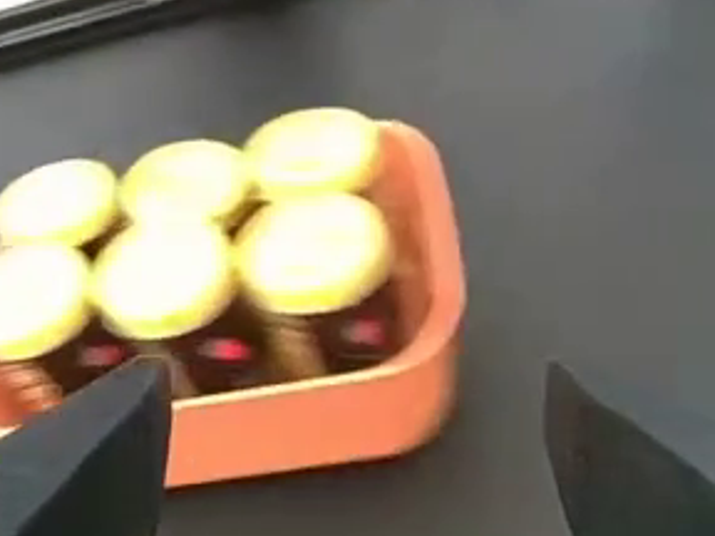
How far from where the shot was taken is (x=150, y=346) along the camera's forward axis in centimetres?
29.0

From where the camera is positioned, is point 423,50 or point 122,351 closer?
point 122,351

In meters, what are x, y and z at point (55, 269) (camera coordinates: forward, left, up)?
(0.300, 0.116, 0.000)

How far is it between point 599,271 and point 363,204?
152 millimetres

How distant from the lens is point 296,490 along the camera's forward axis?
1.123 feet

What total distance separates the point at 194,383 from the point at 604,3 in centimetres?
38.7

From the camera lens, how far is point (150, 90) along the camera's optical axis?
1.918ft

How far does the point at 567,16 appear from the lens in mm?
537

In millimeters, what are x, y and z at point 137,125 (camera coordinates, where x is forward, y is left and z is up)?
(557, 156, 101)

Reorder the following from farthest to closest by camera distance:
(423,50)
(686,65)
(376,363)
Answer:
1. (423,50)
2. (686,65)
3. (376,363)

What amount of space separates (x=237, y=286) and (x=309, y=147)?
0.216 feet

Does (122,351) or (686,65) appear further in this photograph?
(686,65)

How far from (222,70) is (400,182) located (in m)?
0.263

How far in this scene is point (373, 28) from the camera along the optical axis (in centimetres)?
57.5

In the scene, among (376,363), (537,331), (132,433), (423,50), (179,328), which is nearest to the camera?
(132,433)

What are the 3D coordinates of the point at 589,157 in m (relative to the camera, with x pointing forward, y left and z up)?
(0.445, -0.124, 0.060)

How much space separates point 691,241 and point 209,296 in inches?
9.34

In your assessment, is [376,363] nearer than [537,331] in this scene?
Yes

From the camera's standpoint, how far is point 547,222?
1.372 feet

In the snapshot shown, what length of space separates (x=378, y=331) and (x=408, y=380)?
22mm

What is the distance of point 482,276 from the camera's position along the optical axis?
40.3cm

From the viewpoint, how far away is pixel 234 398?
27.9cm

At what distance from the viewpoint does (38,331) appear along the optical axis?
0.930 ft
